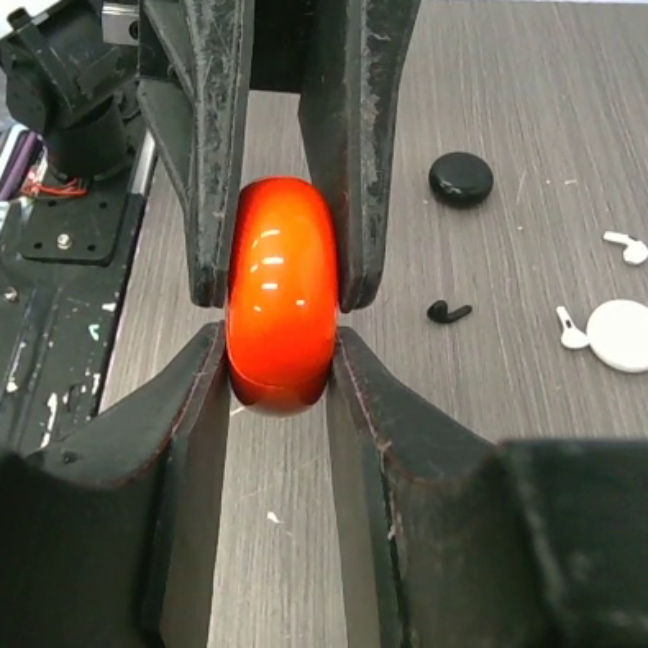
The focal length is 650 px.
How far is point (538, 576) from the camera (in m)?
0.031
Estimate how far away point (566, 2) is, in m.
0.640
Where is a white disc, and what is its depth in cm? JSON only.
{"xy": [627, 332], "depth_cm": 41.5}
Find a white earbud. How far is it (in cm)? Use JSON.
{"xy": [634, 255], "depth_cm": 46.1}
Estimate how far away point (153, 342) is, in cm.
43.5
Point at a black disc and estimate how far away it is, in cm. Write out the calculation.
Pixel: (458, 176)
Opposite edges: (428, 179), (492, 179)
Size in pixels = 492 - 428 = 64 px
Actual size ≈ 4.8 cm
Distance from the camera = focal length · actual size / size in pixels = 650 · 4.8 / 64 = 48.8 cm
